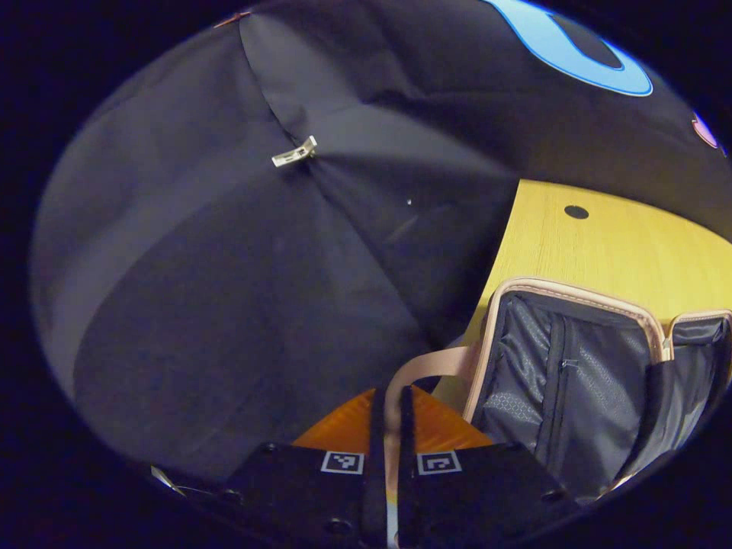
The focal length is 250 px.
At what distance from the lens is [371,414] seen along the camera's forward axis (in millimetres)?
97

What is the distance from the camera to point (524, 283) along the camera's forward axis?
0.154 meters

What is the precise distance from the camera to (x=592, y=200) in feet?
0.855

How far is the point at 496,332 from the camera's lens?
138 millimetres

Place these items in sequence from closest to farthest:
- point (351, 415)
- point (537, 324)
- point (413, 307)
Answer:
point (351, 415) → point (537, 324) → point (413, 307)

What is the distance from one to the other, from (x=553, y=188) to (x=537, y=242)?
19.8cm

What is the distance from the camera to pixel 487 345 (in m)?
0.132

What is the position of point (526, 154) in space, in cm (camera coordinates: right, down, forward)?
(27.8, -25.3, 32.5)

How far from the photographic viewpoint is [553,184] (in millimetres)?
332

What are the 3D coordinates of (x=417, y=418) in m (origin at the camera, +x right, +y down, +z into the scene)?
(0.020, 0.073, 0.091)

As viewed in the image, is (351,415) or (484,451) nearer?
(484,451)

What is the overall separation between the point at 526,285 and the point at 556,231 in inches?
6.77

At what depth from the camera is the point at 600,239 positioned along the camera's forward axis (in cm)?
20.4

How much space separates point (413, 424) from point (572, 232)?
31.7 centimetres

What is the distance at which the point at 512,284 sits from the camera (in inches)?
6.15

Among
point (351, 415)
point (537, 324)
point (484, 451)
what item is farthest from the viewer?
point (537, 324)

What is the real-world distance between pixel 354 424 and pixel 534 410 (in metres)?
0.108

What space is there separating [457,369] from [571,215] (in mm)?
312

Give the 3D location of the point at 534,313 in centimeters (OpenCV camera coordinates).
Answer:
(11.6, 3.1, 14.0)

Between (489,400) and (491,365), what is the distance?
1.00 inches

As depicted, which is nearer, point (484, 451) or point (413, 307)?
point (484, 451)

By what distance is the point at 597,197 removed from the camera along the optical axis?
26.2 cm
